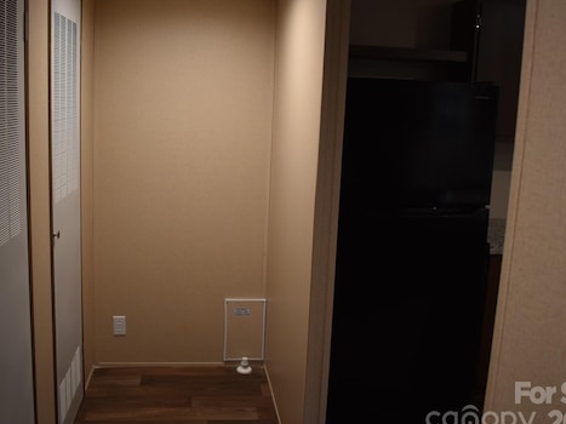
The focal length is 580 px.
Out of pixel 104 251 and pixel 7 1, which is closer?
pixel 7 1

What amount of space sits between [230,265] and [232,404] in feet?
2.67

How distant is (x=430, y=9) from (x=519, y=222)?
2.74 meters

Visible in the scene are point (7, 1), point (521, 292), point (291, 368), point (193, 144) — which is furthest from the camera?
point (193, 144)

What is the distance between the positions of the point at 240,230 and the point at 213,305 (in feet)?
1.69

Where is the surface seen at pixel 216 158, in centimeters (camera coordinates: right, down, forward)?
(-40, -33, 345)

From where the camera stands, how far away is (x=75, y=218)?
2885mm

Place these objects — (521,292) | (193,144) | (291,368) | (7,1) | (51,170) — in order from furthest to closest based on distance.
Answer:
1. (193,144)
2. (291,368)
3. (51,170)
4. (7,1)
5. (521,292)

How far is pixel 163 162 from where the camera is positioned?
342 cm

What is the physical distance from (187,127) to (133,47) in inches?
21.6

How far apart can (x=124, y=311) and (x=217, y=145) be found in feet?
3.91

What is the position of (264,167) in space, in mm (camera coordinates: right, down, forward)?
(-113, -270, 3506)

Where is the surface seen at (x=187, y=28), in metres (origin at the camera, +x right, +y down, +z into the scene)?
(-0.56, -1.07, 3.29)

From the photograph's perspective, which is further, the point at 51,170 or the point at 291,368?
the point at 291,368

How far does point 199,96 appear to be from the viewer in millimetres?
3369

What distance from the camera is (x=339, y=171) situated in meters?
2.28

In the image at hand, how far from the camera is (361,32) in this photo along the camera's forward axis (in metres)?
3.38

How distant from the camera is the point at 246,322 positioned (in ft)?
12.1

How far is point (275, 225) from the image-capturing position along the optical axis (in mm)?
3305

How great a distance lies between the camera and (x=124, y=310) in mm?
3574

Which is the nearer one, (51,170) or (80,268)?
(51,170)

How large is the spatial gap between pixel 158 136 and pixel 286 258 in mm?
1110

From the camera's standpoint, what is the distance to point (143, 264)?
139 inches
